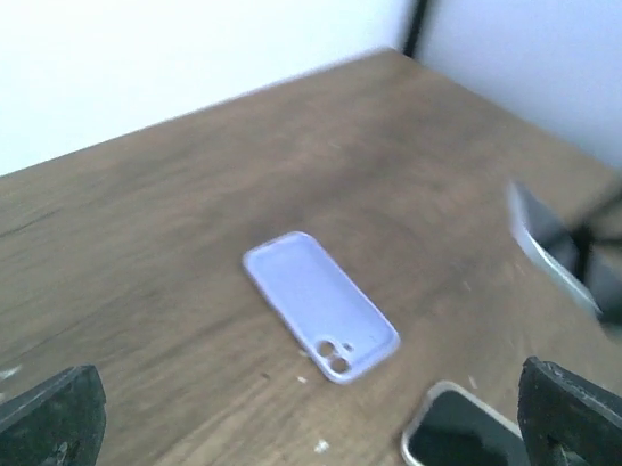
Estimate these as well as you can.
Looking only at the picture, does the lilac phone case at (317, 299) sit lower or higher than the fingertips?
The lilac phone case at (317, 299) is higher in the picture.
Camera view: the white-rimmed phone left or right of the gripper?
Should be right.
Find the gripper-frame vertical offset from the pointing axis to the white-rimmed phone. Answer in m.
About 0.212 m down.
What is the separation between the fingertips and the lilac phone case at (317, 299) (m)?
The lilac phone case is 0.320 m away.
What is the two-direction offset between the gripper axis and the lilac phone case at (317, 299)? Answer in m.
The gripper should go 0.008 m right and 0.162 m down.
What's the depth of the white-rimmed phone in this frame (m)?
It's roughly 0.327 m from the lens.
